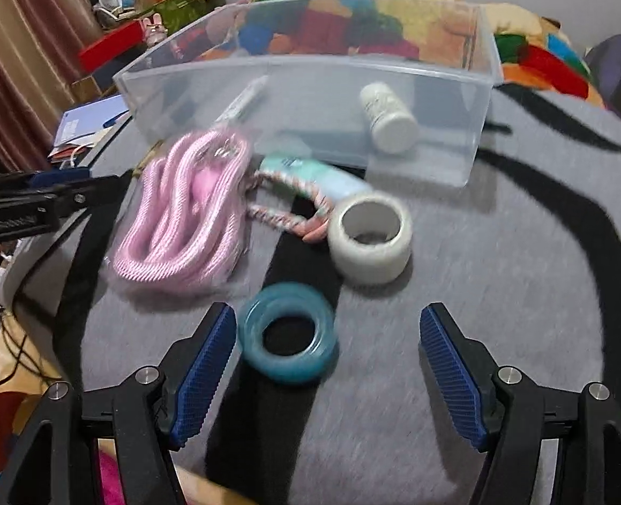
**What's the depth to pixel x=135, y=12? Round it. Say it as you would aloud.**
one hundred twenty-one centimetres

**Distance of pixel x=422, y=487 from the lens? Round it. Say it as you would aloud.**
ten centimetres

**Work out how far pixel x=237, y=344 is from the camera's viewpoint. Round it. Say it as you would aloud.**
fourteen centimetres

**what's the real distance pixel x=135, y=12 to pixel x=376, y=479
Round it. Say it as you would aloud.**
one hundred ninety-eight centimetres

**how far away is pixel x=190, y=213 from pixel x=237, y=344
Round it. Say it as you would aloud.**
eight centimetres

